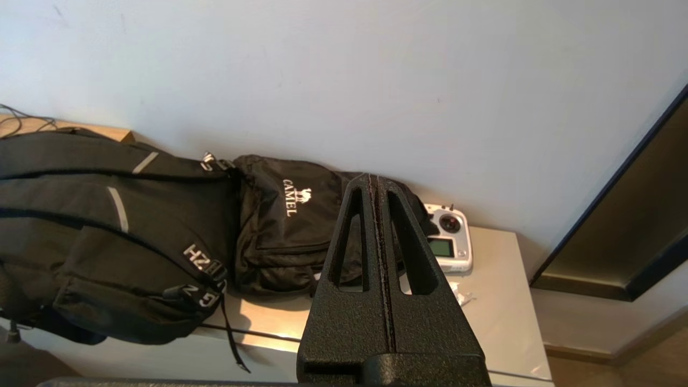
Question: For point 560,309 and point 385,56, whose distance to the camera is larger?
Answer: point 560,309

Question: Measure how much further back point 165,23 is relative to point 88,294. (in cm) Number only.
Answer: 13.0

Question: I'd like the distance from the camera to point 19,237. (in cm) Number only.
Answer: 45.0

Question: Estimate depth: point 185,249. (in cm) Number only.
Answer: 50.8

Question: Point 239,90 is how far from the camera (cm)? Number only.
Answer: 65.5

